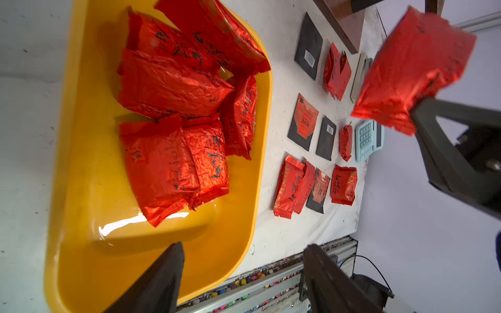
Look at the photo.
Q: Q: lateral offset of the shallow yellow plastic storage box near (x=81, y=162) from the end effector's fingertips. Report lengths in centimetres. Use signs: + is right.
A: -13.6
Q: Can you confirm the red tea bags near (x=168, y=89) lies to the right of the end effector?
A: nope
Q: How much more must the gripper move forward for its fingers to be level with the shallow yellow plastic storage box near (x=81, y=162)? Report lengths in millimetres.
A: 65
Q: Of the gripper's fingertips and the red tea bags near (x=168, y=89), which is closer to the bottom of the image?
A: the gripper's fingertips
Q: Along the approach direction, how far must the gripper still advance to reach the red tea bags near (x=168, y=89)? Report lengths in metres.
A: 0.092
